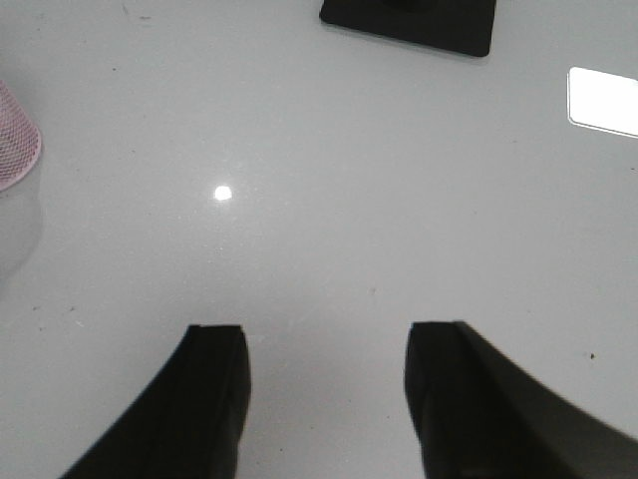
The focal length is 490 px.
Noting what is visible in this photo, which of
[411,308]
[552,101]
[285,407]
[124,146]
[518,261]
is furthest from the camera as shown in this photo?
[552,101]

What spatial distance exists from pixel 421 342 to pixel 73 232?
12.33 inches

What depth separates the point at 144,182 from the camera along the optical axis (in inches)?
14.65

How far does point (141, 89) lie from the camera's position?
1.365 ft

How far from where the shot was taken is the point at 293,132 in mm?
404

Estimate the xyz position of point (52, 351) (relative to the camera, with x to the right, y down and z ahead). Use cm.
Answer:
(-16.4, 7.7, 30.8)

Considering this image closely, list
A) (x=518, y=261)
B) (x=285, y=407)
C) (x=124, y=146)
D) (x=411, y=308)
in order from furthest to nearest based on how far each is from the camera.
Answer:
(x=124, y=146)
(x=518, y=261)
(x=411, y=308)
(x=285, y=407)

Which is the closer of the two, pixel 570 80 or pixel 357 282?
pixel 357 282

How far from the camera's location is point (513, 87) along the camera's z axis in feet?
1.455

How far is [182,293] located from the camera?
331mm

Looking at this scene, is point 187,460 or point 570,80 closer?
point 187,460

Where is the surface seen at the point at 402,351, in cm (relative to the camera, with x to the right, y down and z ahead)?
(5.6, 8.0, 32.1)

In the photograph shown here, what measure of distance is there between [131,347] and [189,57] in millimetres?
259

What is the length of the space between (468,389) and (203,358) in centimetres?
5.0

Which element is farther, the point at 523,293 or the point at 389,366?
the point at 523,293

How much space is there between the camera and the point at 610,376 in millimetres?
321

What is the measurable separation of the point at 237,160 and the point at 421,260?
16.1cm

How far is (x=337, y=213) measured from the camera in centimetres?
36.9

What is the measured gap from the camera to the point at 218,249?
34.8 centimetres

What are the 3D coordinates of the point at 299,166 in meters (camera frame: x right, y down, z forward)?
(-0.013, -0.049, 0.388)

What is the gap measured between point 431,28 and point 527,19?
0.103 metres

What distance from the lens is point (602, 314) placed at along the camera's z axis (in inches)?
13.47

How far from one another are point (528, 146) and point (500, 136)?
0.024 meters
